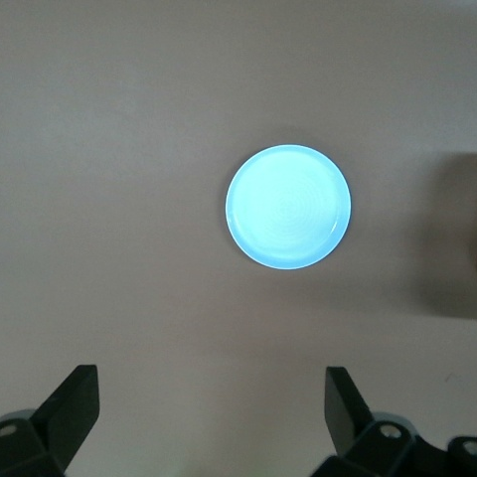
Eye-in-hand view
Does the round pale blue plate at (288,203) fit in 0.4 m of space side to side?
yes
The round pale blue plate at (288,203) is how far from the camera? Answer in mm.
Roughly 588 mm from the viewpoint.
